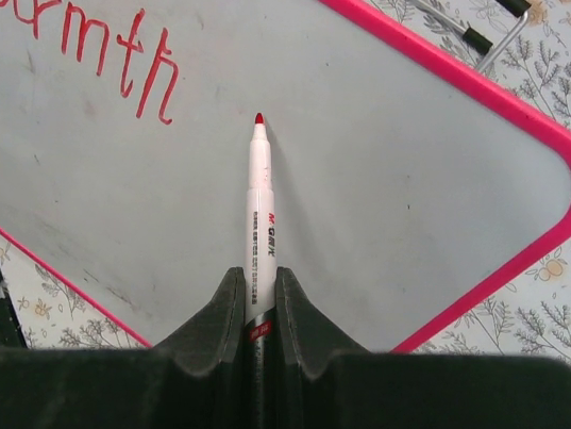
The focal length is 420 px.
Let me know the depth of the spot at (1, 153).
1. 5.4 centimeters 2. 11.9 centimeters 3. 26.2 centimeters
3.
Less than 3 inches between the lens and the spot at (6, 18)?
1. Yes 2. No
2.
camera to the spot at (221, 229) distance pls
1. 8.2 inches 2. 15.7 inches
1.
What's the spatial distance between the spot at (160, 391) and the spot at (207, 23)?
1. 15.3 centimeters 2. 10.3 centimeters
1.
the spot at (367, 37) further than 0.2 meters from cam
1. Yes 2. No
2.
